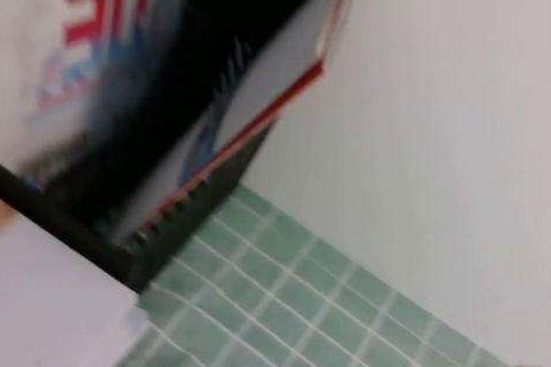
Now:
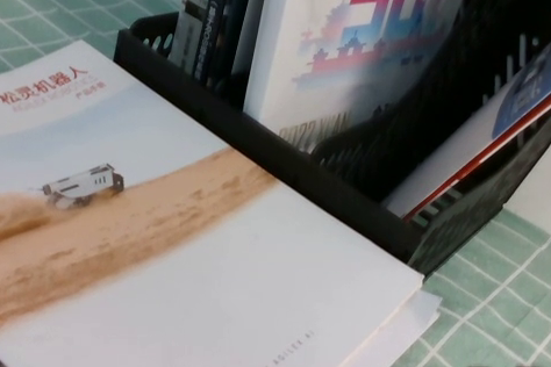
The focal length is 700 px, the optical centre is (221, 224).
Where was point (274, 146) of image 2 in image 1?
[9, 184]
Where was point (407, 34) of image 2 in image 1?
[131, 55]
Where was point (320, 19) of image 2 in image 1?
[41, 69]
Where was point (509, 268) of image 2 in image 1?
[237, 244]
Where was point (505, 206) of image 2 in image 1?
[239, 182]
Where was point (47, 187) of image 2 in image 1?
out of view
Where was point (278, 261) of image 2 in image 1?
[13, 297]
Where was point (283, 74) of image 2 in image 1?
[12, 119]
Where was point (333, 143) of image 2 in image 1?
[67, 170]
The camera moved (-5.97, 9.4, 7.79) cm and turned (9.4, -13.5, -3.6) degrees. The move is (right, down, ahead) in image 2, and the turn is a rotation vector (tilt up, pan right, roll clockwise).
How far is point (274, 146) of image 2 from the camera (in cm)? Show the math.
In image 1: (9, 184)
Lens distortion: small
Without the rotation = (9, 184) rotated by (-9.4, 13.5, 3.6) degrees = (179, 291)
Disparity in y = 291 − 146 = 145 px
Pixels from centre = 291 − 224 = 67 px
Depth = (focal length × move down − pixels from centre × move ahead) / disparity = (700 × 9.4 − 67 × 7.79) / 145 = (6580 − 521.93) / 145 = 6058.07 / 145 = 41.8 cm
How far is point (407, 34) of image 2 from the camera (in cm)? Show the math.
In image 1: (131, 55)
Lens distortion: small
Without the rotation = (131, 55) rotated by (-9.4, 13.5, 3.6) degrees = (304, 173)
Disparity in y = 173 − 34 = 139 px
Pixels from centre = 173 − 224 = -51 px
Depth = (focal length × move down − pixels from centre × move ahead) / disparity = (700 × 9.4 − (-51) × 7.79) / 139 = (6580 − (-397.29)) / 139 = 6977.29 / 139 = 50.2 cm
